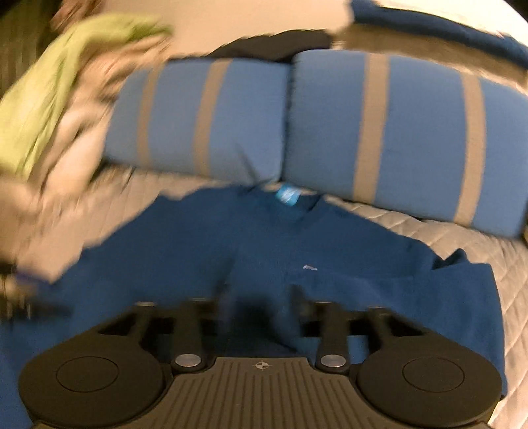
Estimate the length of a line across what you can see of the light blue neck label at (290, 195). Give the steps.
Physical size ≈ 4.0 cm
Endpoints: (278, 189), (298, 199)
Size in pixels = √((298 − 278)² + (199 − 189)²) = 22 px
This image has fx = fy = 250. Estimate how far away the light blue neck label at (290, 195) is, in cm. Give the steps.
Distance from the camera = focal length × physical size ÷ size in pixels = 250 × 4.0 ÷ 22 = 45.5 cm
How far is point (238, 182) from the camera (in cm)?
55.5
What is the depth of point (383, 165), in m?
0.401
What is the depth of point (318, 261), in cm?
32.1
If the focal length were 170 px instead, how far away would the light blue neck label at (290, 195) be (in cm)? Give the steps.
Distance from the camera = focal length × physical size ÷ size in pixels = 170 × 4.0 ÷ 22 = 30.9 cm
